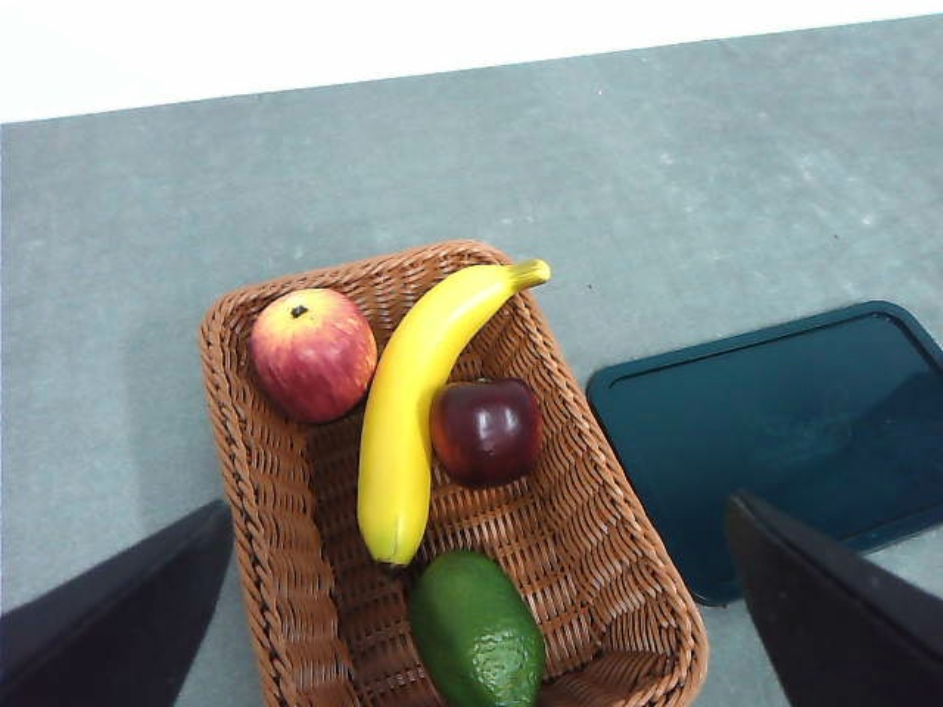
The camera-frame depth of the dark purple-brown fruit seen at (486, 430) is 35.9 centimeters.
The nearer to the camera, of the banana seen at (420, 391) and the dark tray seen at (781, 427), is the banana.
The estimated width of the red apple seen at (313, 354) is 6.8 centimeters.
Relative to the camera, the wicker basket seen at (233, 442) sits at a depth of 35.3 centimeters.
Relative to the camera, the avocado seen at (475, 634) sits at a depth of 30.7 centimeters.
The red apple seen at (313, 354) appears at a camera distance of 36.8 centimeters.
